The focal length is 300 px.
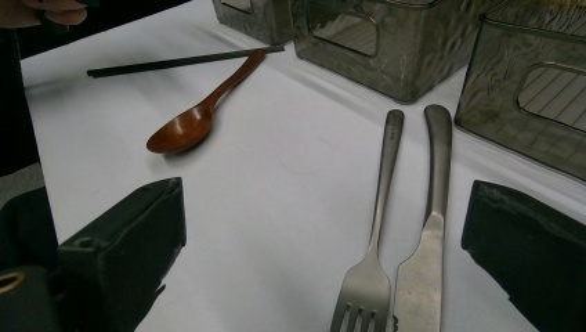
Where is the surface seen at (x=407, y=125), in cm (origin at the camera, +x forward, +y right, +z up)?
(22.6, 8.6, 3.1)

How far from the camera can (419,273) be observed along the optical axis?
14.9 centimetres

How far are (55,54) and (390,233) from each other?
547mm

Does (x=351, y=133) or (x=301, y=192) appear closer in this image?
(x=301, y=192)

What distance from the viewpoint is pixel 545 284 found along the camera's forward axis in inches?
2.57

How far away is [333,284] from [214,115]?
186 mm

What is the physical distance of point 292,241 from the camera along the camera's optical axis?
6.86 inches

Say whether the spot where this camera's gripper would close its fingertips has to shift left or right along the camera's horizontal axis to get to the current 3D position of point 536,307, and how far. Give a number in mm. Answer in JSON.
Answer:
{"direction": "right", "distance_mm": 46}

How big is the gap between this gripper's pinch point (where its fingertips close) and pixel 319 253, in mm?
69

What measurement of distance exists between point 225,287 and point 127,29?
488 millimetres

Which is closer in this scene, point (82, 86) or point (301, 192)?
point (301, 192)

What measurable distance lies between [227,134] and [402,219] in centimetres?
15.4

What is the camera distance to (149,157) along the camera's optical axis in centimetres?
24.9

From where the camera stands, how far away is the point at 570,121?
0.668 ft

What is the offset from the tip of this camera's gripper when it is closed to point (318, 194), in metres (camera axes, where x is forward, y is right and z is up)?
(0.083, 0.008, -0.012)

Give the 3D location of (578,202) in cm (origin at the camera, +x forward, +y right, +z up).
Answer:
(16.2, 15.5, -2.0)

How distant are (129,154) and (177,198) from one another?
21.0 centimetres

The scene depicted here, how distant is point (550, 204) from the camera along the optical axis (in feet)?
0.541

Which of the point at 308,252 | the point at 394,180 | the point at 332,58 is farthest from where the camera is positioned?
the point at 332,58

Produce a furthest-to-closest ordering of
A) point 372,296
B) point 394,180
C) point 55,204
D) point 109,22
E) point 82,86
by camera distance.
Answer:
point 109,22 > point 82,86 > point 55,204 > point 394,180 > point 372,296

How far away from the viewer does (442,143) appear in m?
0.203

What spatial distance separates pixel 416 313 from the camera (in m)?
0.136

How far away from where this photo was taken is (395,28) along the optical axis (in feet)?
0.686

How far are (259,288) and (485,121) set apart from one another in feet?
0.582

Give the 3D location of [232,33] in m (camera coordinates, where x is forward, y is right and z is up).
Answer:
(0.399, -0.080, 0.176)

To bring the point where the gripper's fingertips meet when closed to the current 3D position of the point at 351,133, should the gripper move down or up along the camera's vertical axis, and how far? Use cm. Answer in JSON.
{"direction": "up", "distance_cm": 3.1}

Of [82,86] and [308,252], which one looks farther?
[82,86]
